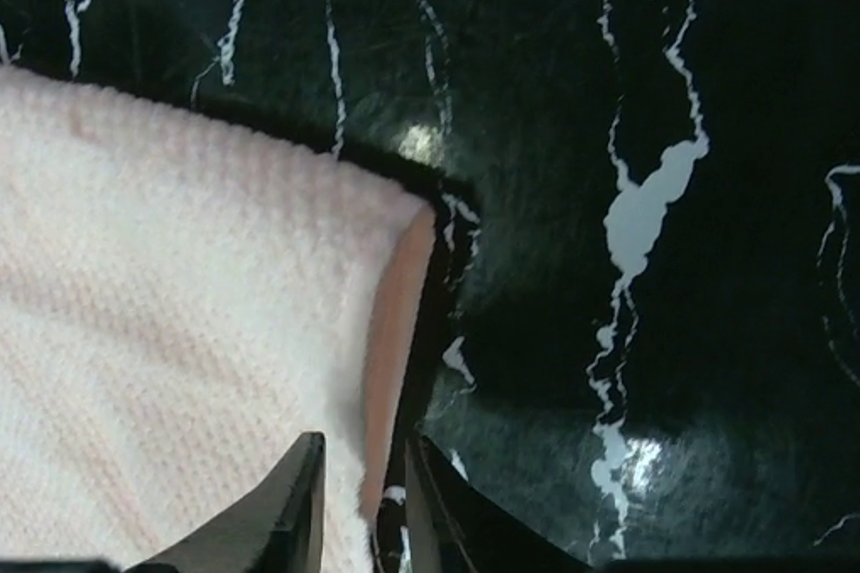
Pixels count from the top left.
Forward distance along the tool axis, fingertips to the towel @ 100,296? 0.059 m ahead.
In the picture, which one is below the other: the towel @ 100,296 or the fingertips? In the picture, the fingertips are below the towel @ 100,296.
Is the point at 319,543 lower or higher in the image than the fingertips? In the image, the point at 319,543 appears lower than the fingertips.
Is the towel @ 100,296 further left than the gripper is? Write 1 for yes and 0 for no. 1
